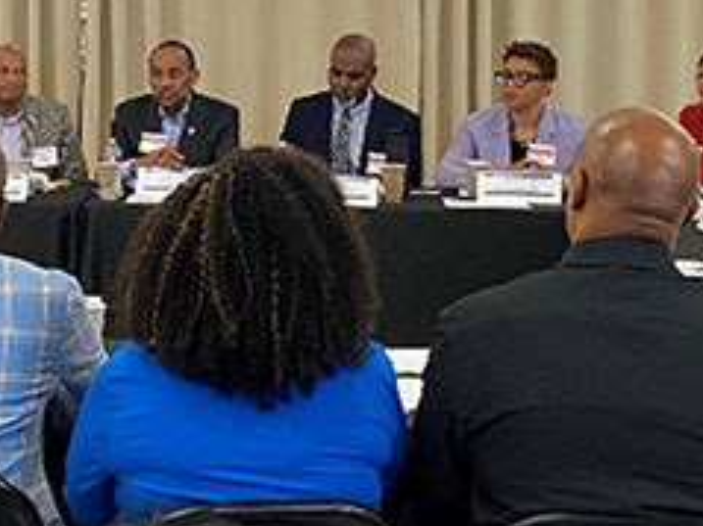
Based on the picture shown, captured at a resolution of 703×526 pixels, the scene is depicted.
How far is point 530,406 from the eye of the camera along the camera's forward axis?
2849 millimetres

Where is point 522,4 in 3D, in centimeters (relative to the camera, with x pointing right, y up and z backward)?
(68, 103, -895)

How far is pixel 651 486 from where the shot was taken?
282 cm

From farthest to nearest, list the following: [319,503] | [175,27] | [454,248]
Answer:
1. [175,27]
2. [454,248]
3. [319,503]

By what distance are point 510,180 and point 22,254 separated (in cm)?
152

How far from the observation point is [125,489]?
286cm

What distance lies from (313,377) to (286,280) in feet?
0.43

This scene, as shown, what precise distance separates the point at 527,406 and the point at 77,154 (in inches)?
203

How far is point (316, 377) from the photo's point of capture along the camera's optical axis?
287 cm

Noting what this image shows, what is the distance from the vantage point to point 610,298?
9.68 feet

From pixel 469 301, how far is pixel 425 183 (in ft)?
18.7

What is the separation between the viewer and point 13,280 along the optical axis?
10.8 feet

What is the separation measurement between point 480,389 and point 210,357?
36 cm

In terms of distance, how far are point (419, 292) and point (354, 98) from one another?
141cm

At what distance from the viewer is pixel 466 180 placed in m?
7.10

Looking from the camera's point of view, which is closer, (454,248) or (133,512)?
(133,512)

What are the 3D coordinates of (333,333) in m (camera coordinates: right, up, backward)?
(-0.02, -0.09, -2.87)

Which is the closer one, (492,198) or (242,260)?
(242,260)

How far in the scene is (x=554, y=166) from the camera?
7178 mm

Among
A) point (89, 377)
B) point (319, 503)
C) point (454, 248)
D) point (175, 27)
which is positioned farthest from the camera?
point (175, 27)

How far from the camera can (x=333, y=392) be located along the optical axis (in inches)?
114

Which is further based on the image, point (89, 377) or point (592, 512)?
point (89, 377)

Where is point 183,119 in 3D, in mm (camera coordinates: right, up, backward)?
(-592, 511, -7848)
